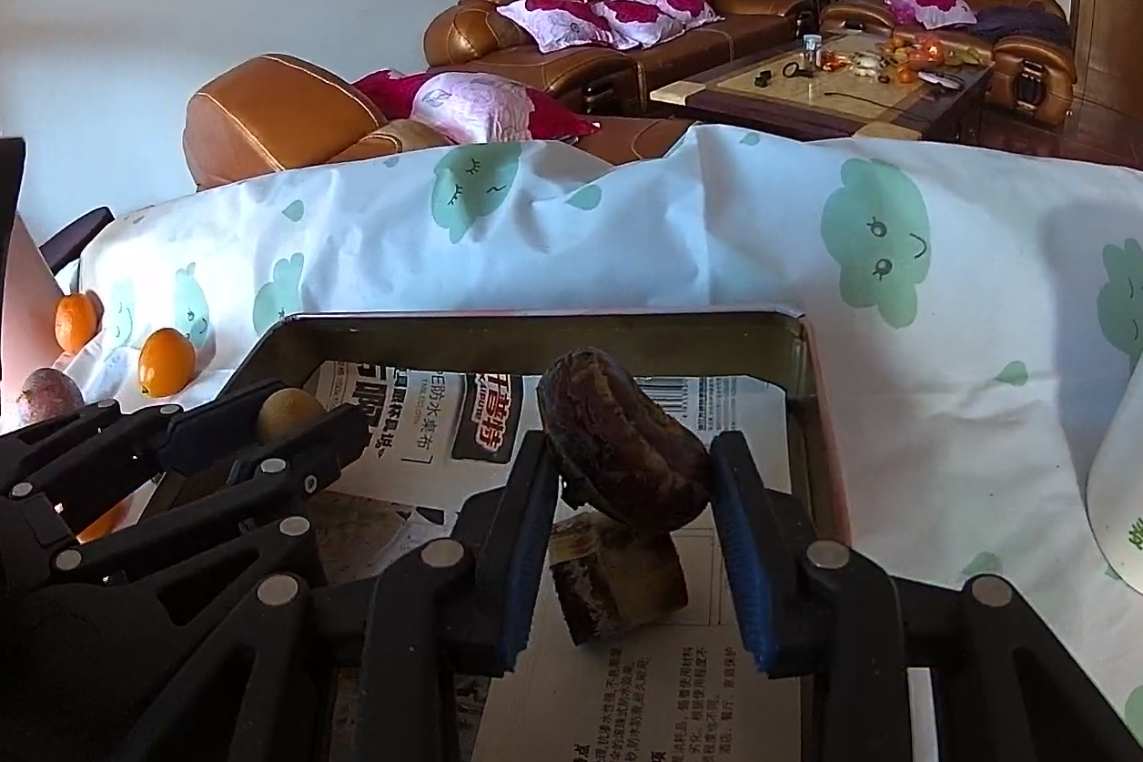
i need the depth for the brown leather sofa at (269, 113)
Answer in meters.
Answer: 1.001
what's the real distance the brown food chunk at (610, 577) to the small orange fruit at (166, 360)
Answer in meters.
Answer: 0.269
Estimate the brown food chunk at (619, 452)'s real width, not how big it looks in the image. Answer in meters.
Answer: 0.027
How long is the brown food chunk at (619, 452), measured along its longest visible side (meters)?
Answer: 0.041
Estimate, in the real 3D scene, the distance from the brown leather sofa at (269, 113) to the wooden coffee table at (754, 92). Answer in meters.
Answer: 1.268
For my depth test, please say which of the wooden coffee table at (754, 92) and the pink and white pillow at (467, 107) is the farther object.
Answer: wooden coffee table
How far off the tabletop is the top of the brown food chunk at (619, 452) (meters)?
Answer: 0.075
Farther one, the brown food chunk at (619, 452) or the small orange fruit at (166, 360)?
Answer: small orange fruit
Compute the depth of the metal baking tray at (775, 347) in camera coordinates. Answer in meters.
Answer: 0.176
